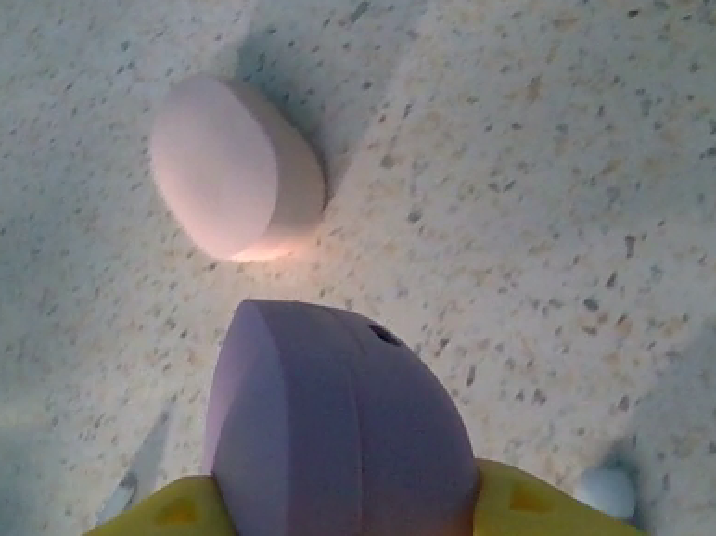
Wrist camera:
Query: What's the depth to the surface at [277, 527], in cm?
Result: 7.3
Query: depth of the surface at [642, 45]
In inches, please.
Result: 6.2
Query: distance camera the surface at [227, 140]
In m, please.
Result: 0.196
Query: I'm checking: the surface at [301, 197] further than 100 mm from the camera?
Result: yes
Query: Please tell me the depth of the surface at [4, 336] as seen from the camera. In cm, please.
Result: 31.5
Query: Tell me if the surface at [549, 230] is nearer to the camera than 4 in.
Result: no
